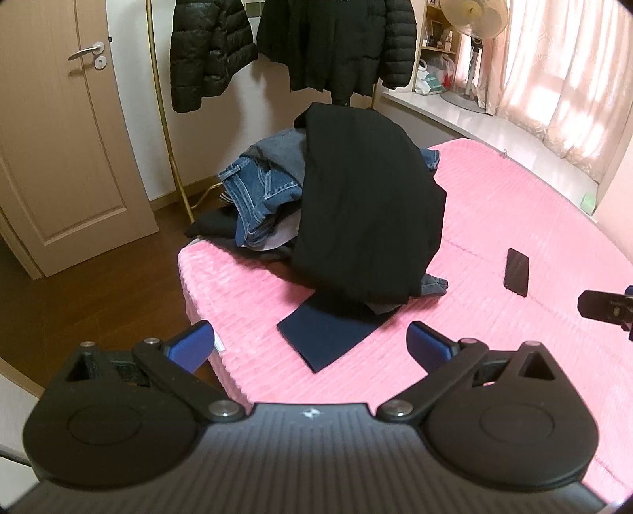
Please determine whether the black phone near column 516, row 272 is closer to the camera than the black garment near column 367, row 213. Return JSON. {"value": false}
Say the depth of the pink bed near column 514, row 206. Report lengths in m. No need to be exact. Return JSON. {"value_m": 0.90}
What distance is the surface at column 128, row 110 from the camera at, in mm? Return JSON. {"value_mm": 1070}
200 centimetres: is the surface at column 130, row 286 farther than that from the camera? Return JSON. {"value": false}
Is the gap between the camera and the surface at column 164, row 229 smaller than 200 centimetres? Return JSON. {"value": true}
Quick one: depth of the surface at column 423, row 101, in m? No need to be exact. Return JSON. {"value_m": 1.61}
